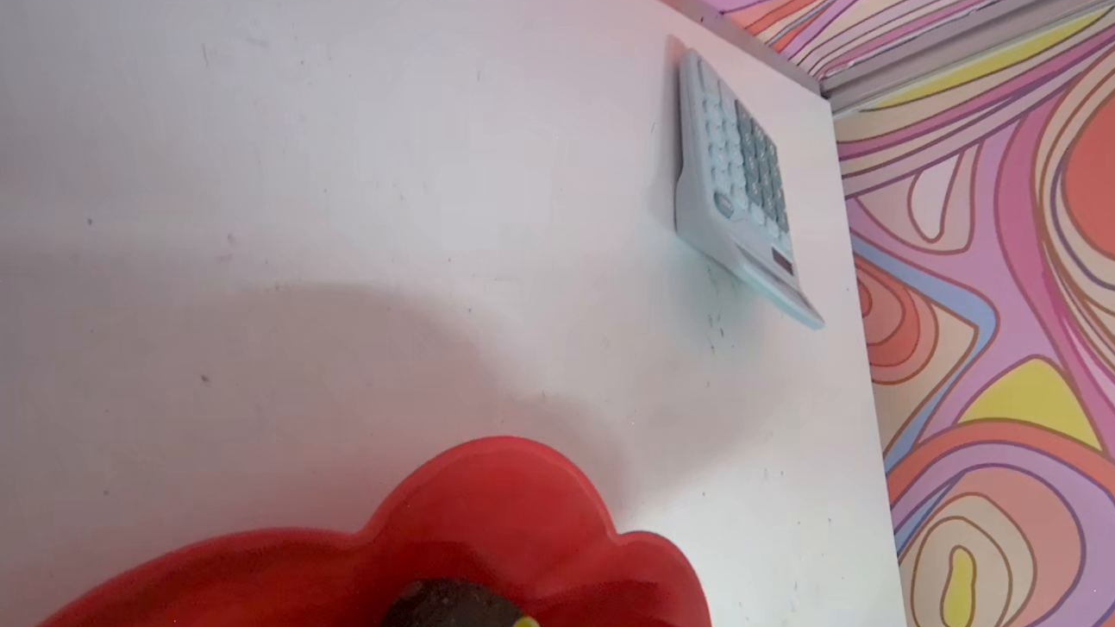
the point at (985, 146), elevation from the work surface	11.9cm
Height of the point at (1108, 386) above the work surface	18.7cm
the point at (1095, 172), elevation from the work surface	19.5cm
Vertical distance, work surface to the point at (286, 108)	0.0cm
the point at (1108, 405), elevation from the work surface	18.5cm
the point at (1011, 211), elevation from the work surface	13.2cm
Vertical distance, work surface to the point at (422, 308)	0.0cm
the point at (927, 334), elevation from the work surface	4.7cm
